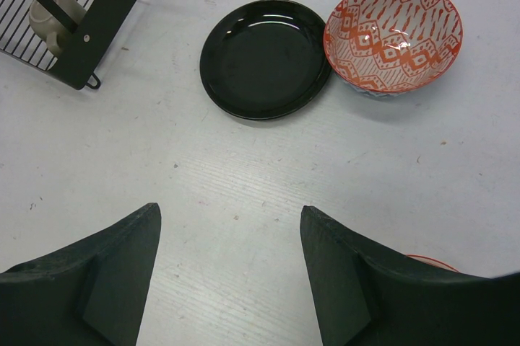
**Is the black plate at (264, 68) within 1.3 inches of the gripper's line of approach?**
no

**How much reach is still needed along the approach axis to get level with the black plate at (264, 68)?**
9.5 inches

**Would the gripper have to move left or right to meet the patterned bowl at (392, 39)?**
right

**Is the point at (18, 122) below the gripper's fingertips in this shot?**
no

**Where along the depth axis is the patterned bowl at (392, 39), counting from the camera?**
12.9 inches

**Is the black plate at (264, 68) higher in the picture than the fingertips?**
yes

